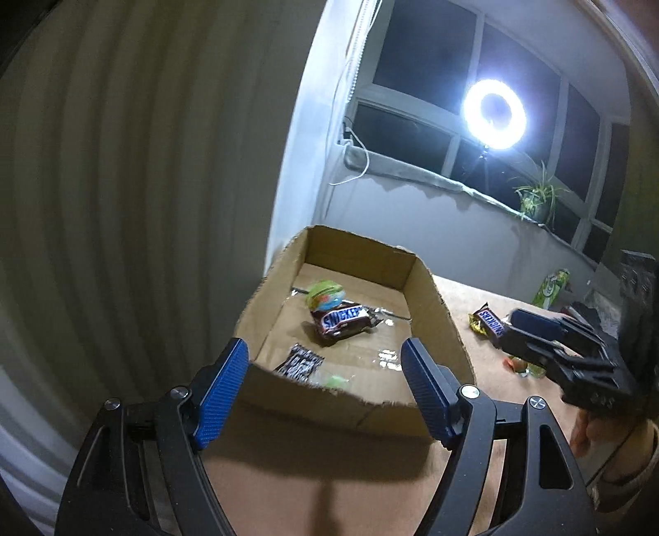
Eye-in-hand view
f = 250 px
The range from the camera to pixel <242, 209> is 17.0 centimeters.
As for pixel <223, 213> and pixel <361, 211>, the farther away is pixel <361, 211>.
In this image, the depth of pixel <358, 325> is roughly 25.3 centimeters.
Seen from the camera, of pixel <130, 194> and pixel <476, 194> the further one is pixel <476, 194>.
From the look of it, pixel <181, 305> is 22.1 centimeters from the camera.
Straight-line distance, pixel <242, 209> to pixel <476, 194>: 86.6 centimeters.
